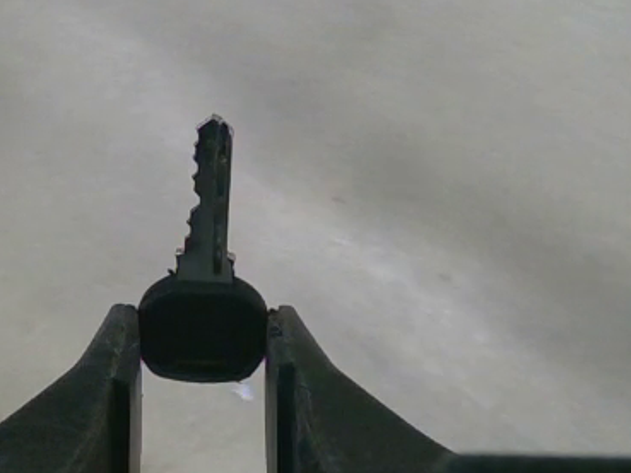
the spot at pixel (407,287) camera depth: 20.1 cm.
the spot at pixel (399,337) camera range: 20.6 cm.
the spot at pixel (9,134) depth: 21.1 cm.
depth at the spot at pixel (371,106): 18.7 cm.
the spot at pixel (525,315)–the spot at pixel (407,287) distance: 3.0 cm.
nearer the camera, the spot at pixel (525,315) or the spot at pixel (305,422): The spot at pixel (305,422).
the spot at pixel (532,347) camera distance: 19.9 cm.
